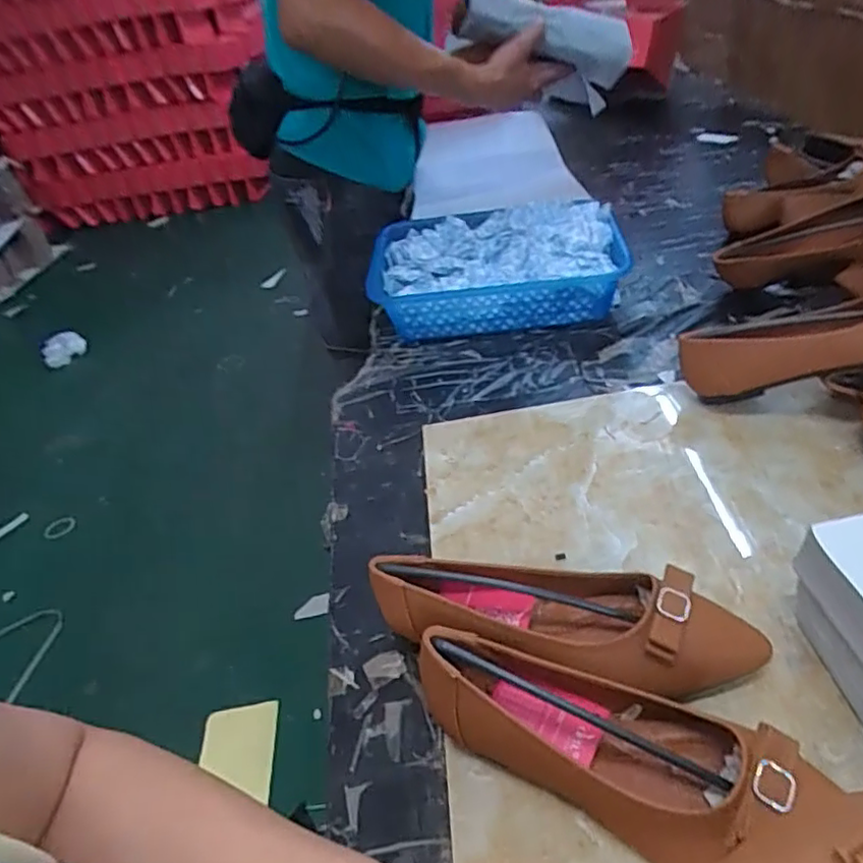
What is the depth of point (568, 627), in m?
0.408
